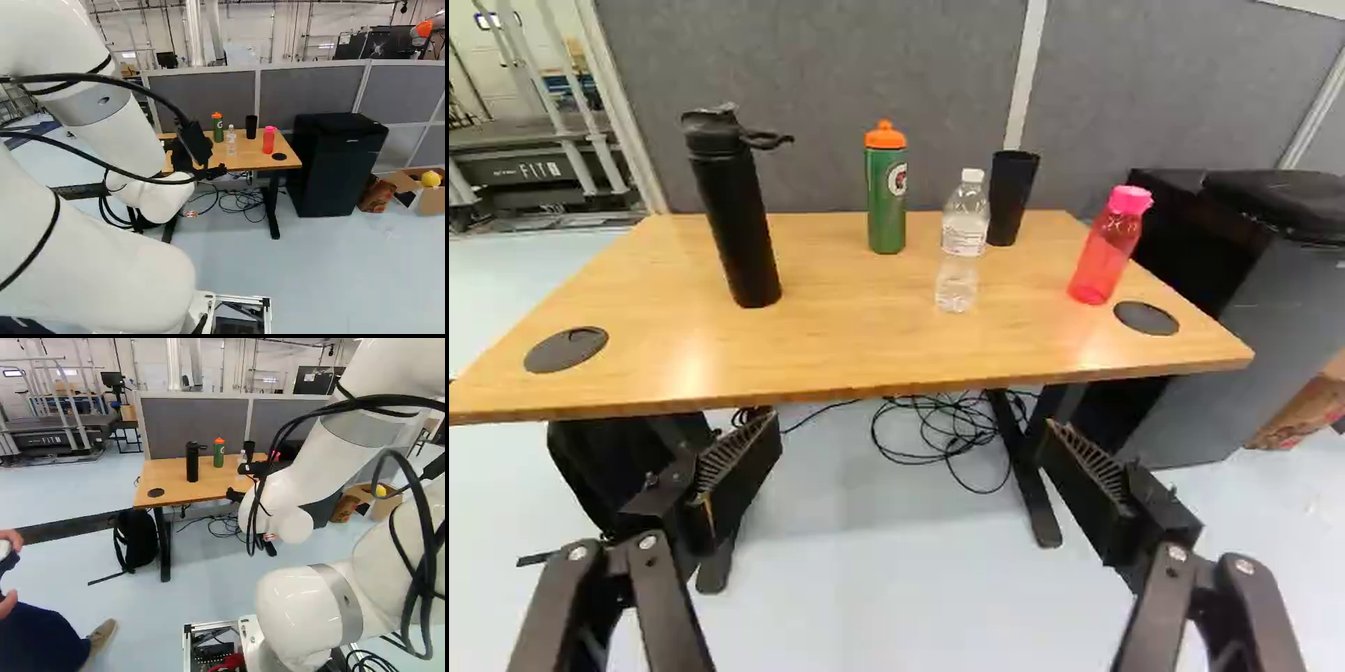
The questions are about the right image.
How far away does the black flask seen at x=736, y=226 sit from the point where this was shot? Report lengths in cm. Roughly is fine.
44 cm from the camera.

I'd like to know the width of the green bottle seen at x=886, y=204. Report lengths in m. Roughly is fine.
My estimate is 0.07 m.

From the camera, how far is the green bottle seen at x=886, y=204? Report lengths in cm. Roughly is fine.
62 cm, roughly.

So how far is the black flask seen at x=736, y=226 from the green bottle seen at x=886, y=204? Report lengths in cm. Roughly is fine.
It comes to 28 cm.

